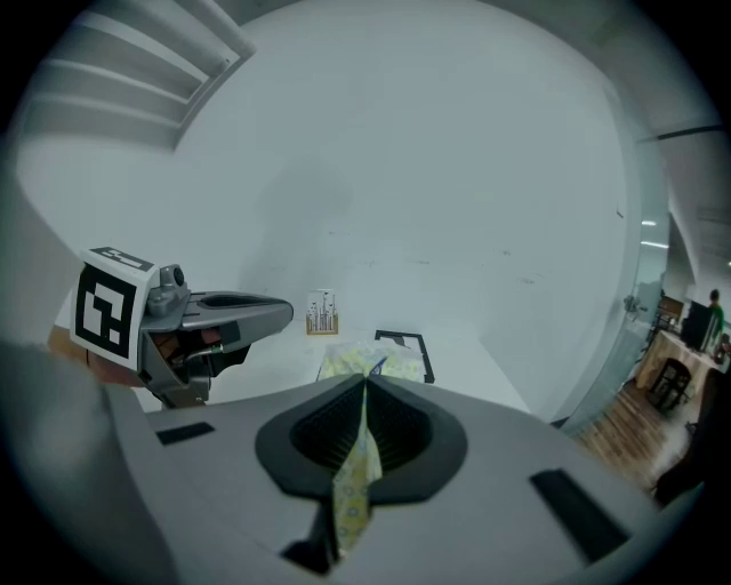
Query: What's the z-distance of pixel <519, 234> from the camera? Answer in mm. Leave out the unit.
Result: 416
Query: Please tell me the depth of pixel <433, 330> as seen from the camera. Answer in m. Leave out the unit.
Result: 0.533
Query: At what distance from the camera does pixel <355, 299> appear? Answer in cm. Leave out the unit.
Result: 53.7
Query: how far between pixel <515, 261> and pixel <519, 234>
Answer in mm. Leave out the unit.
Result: 83
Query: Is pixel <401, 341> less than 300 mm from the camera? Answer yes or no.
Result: No.
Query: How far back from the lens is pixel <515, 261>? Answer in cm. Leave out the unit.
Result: 43.8
